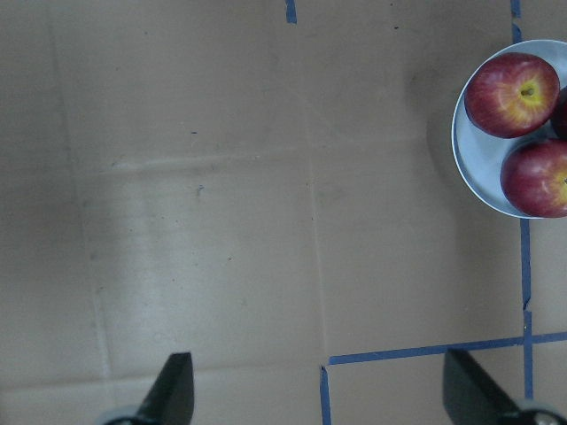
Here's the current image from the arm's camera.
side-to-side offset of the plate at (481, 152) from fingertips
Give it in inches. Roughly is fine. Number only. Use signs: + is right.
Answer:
8
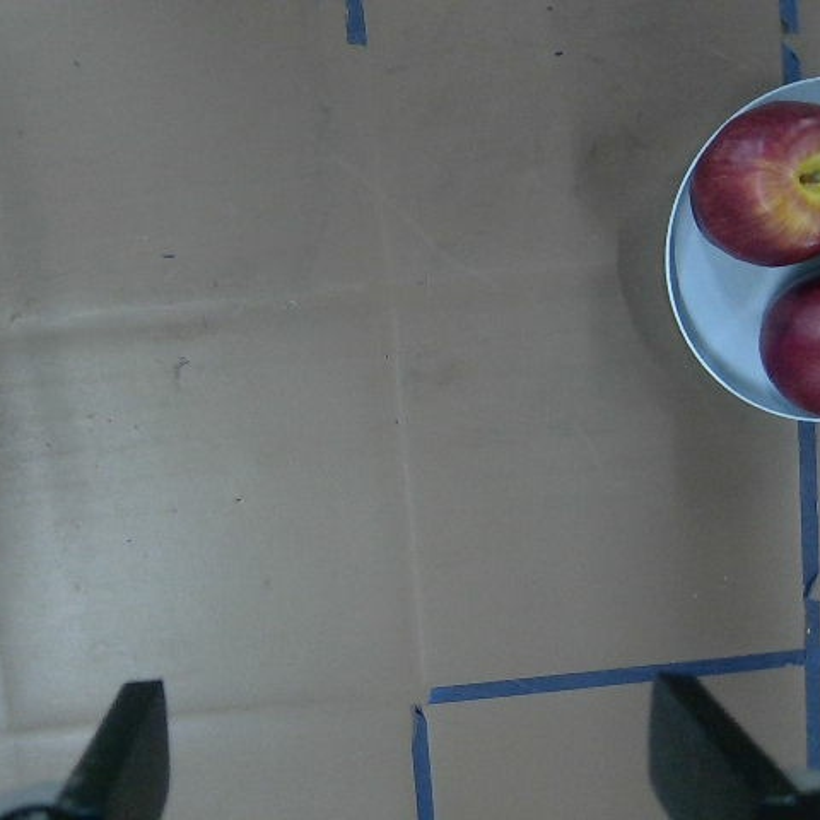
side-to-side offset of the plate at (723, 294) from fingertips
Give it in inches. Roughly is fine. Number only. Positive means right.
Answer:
8
